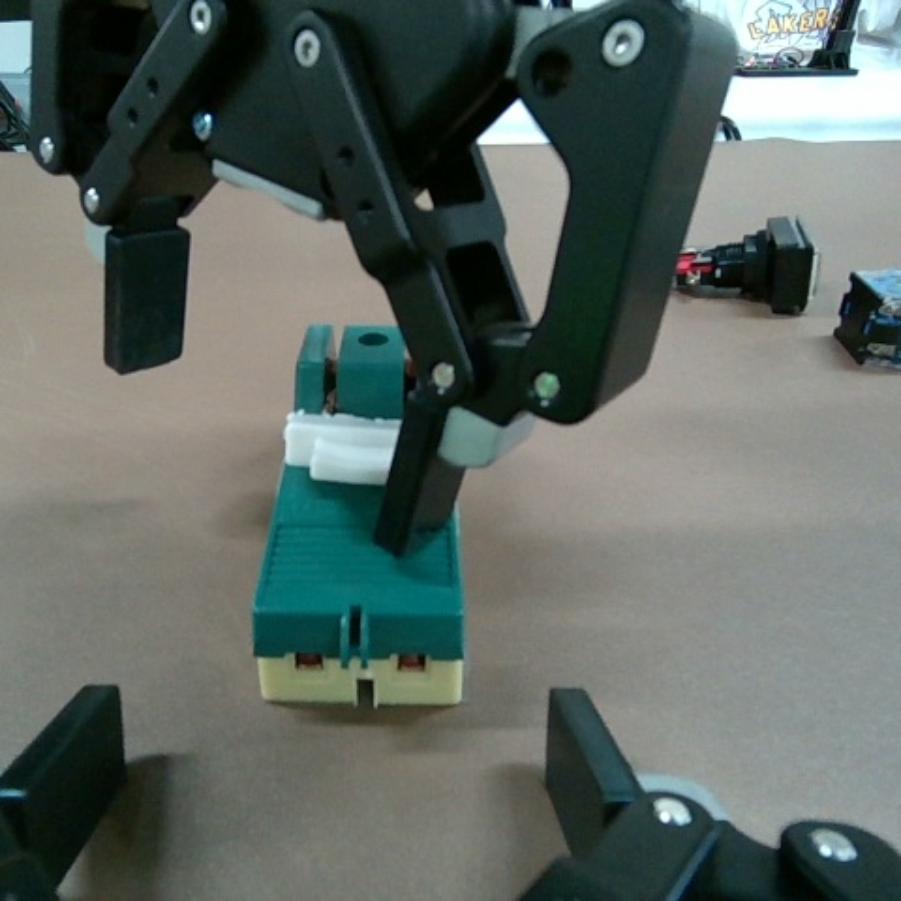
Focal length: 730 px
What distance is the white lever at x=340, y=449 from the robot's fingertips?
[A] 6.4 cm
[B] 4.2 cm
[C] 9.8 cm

A

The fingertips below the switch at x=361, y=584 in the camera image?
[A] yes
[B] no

A

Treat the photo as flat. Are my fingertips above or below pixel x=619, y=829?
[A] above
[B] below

A

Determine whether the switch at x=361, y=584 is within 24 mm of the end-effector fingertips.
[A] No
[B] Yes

A

